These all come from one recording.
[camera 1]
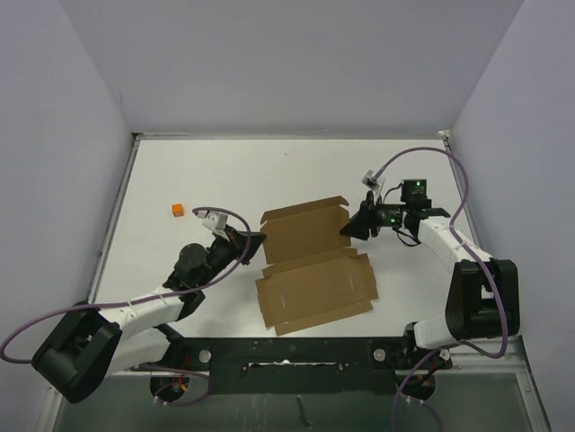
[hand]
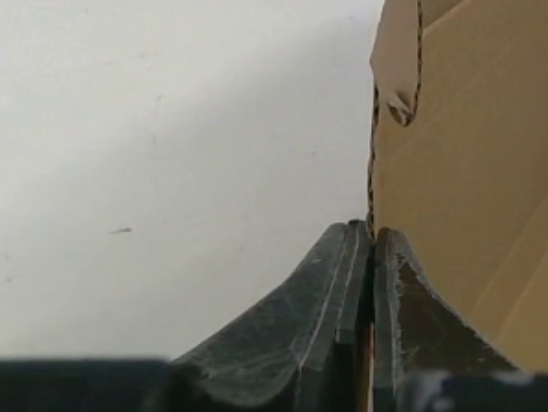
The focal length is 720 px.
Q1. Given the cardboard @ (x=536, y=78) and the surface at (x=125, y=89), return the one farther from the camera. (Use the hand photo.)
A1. surface at (x=125, y=89)

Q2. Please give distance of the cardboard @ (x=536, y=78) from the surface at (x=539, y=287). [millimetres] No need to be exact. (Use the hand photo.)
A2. 129

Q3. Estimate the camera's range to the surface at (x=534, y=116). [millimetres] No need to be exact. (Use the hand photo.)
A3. 248

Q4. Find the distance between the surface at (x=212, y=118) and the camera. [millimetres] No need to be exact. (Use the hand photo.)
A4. 358

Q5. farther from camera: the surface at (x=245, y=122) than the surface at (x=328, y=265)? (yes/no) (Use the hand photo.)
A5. yes

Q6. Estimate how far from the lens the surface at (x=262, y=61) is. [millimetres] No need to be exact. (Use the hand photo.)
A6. 391

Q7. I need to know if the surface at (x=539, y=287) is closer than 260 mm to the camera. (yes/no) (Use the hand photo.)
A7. no

